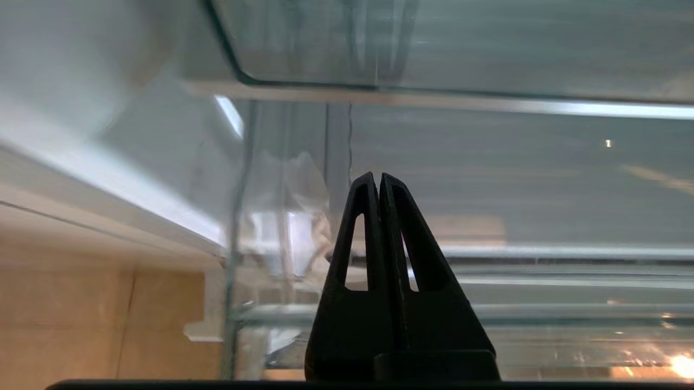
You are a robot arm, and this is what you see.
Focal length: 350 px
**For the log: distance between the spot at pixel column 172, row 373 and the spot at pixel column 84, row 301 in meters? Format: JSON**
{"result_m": 0.336}

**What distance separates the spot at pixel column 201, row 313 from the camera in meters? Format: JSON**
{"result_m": 1.010}

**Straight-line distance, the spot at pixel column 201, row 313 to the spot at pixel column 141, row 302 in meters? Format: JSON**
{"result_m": 0.183}

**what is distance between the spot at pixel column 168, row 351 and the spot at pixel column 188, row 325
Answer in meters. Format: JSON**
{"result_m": 0.091}

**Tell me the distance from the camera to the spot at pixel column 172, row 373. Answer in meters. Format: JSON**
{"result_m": 0.978}

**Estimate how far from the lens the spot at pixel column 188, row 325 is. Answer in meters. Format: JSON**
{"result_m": 1.004}

